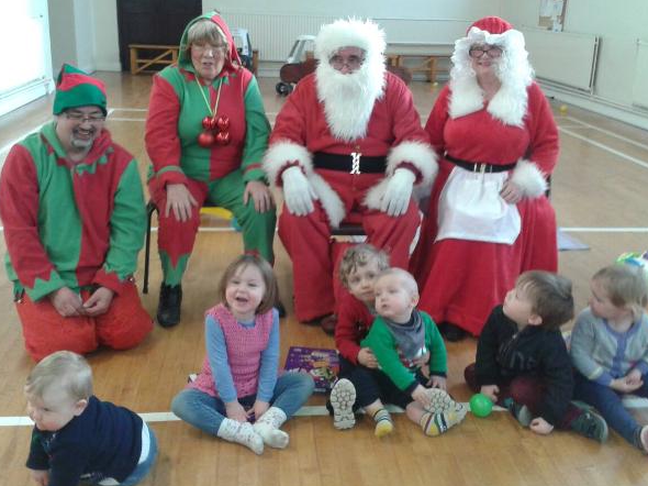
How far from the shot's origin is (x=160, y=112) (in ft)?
9.83

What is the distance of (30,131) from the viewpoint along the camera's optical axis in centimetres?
655

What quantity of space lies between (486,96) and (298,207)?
915mm

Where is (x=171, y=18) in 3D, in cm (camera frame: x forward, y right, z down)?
(1128, -243, -359)

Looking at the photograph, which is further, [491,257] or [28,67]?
[28,67]

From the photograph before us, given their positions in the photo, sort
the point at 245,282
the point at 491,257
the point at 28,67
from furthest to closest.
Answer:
the point at 28,67
the point at 491,257
the point at 245,282

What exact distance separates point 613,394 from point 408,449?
0.69 metres

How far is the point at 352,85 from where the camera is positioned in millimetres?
2904

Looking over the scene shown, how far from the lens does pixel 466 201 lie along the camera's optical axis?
2.90m

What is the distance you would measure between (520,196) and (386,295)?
99 cm

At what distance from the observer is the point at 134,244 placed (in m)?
2.66

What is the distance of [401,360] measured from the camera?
230cm

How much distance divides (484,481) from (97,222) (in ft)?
5.32

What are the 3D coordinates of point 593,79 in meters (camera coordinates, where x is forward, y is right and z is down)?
(8.83, 3.40, -2.06)

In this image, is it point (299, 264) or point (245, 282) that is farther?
point (299, 264)

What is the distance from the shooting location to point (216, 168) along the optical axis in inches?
123

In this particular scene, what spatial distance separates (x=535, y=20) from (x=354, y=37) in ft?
27.7

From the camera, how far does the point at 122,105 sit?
806 centimetres

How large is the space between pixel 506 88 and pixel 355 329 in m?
1.21

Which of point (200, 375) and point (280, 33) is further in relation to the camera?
point (280, 33)

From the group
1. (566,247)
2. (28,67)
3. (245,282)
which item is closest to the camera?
(245,282)

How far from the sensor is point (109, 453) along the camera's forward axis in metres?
1.83

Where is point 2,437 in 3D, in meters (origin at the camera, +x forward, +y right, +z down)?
(2.12, -0.95, 0.58)
